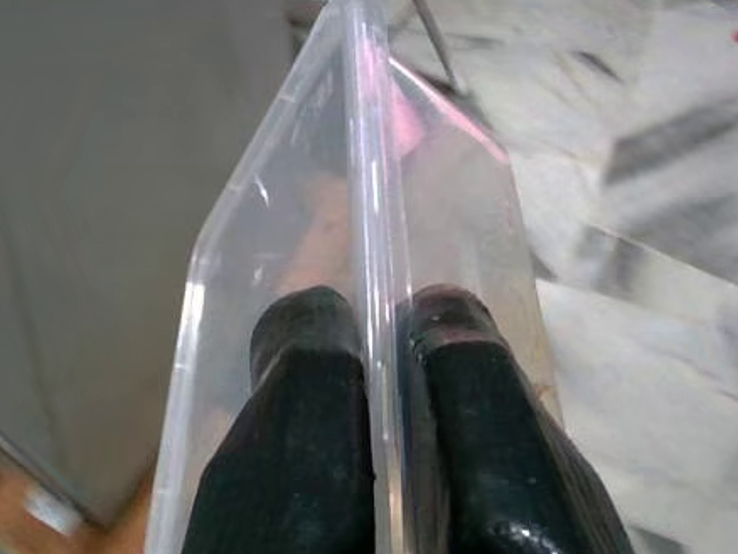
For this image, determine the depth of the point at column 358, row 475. 6.2 centimetres, roughly.
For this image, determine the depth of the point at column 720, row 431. 88.9 centimetres, roughly.
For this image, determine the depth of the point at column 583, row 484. 6.4 centimetres, roughly.
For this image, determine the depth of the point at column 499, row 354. 7.5 centimetres, roughly.
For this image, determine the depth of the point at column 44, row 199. 40.2 centimetres, roughly.
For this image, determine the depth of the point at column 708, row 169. 113.5 centimetres, roughly.
